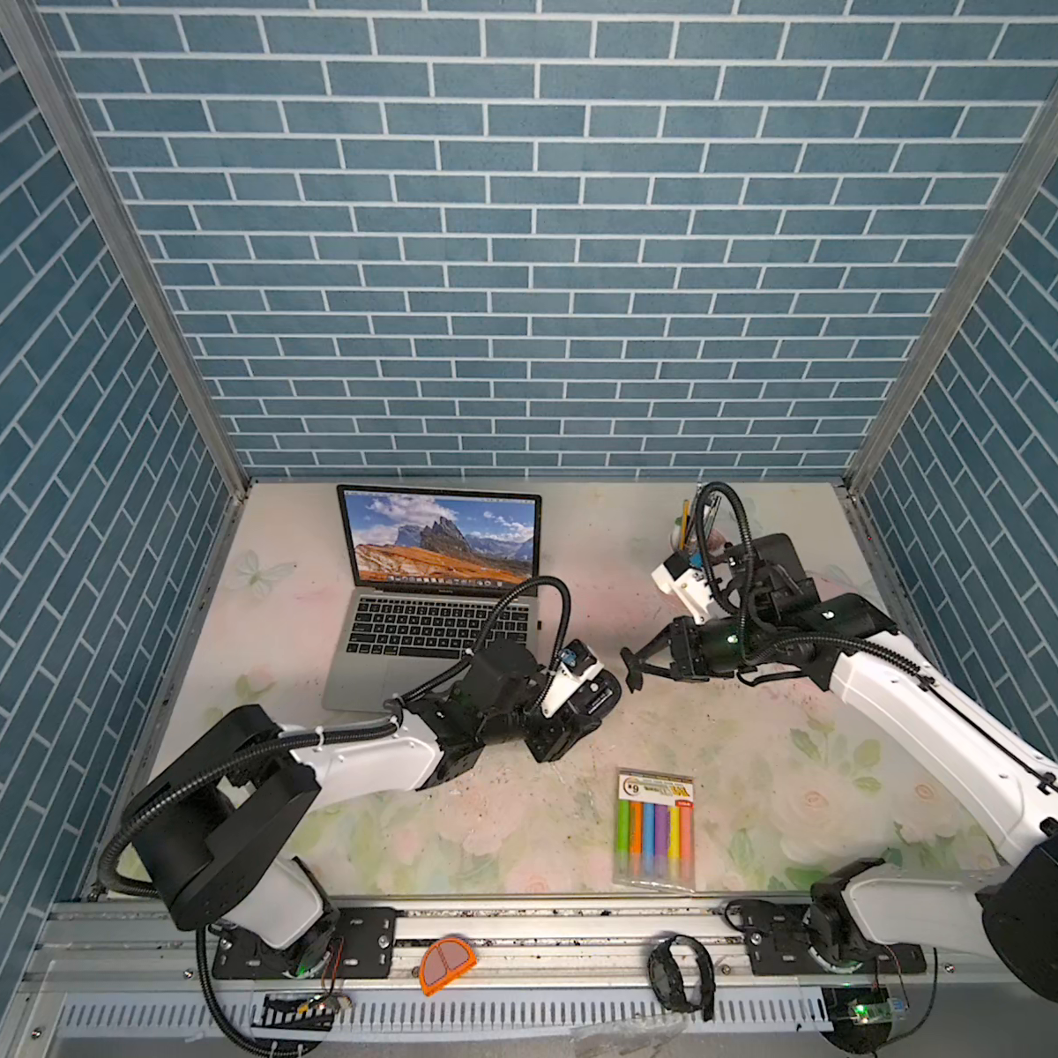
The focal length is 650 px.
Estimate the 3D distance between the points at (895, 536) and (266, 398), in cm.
114.4
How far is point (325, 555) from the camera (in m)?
1.12
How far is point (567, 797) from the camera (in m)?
0.87
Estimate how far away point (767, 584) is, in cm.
63.3
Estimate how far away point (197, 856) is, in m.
0.44
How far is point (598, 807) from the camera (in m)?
0.86
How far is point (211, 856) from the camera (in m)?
0.44
